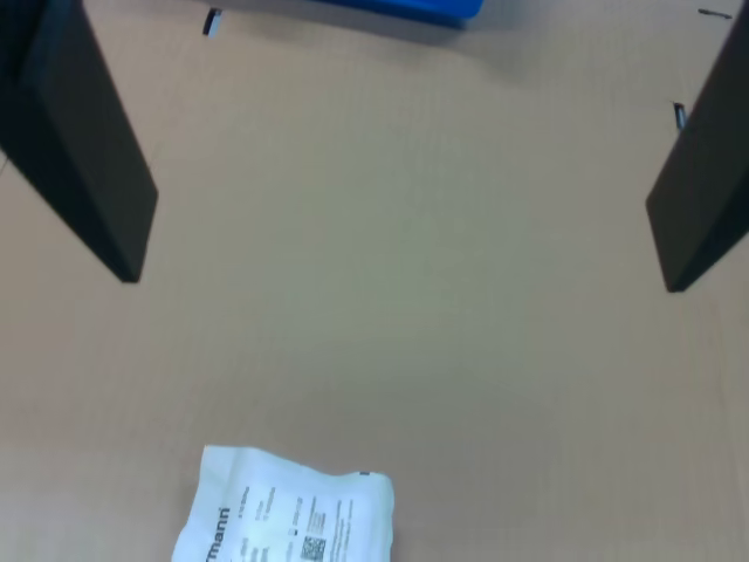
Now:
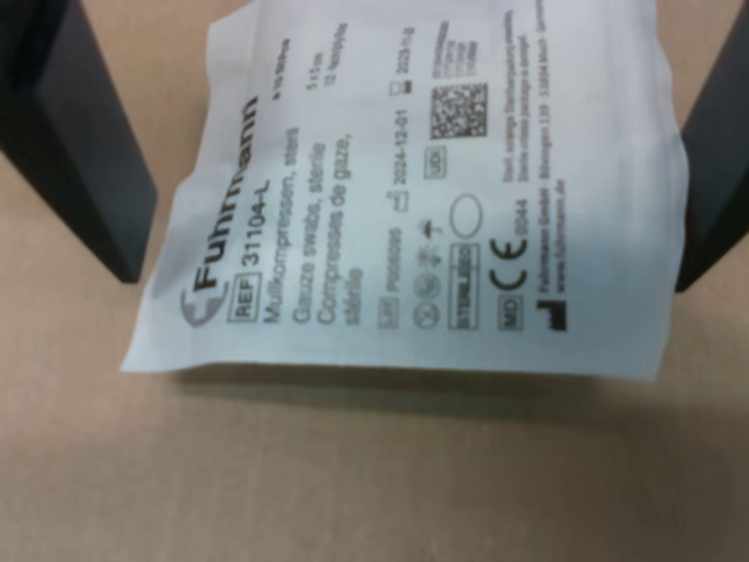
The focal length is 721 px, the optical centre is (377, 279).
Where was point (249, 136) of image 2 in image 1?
[223, 528]
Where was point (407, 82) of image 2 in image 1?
[296, 530]
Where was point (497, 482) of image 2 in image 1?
out of view
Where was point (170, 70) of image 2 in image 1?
[178, 458]
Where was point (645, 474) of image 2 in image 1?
out of view
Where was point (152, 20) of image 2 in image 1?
[172, 426]
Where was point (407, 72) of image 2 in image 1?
[296, 525]
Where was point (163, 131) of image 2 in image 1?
[172, 495]
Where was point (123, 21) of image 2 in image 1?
[156, 425]
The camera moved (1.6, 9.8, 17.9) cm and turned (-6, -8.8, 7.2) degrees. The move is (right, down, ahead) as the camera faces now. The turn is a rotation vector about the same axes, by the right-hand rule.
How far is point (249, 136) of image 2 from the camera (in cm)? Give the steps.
In image 1: (223, 528)
Lens distortion: small
With the camera's turn undone = (223, 528) rotated by (6, 8.8, -7.2) degrees = (365, 452)
Shift in y = 452 - 136 = 316 px
Pixels from centre = 452 - 279 = 173 px
Depth = (focal length * move down - pixels from centre * move ahead) / shift = (721 * 9.8 - 173 * 17.9) / 316 = (7065.8 - 3096.7) / 316 = 3969.1 / 316 = 12.6 cm
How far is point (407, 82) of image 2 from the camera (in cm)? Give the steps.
In image 1: (296, 530)
Lens distortion: small
With the camera's turn undone = (296, 530) rotated by (6, 8.8, -7.2) degrees = (434, 449)
Shift in y = 449 - 82 = 367 px
Pixels from centre = 449 - 279 = 170 px
Depth = (focal length * move down - pixels from centre * move ahead) / shift = (721 * 9.8 - 170 * 17.9) / 367 = (7065.8 - 3043) / 367 = 4022.8 / 367 = 11.0 cm
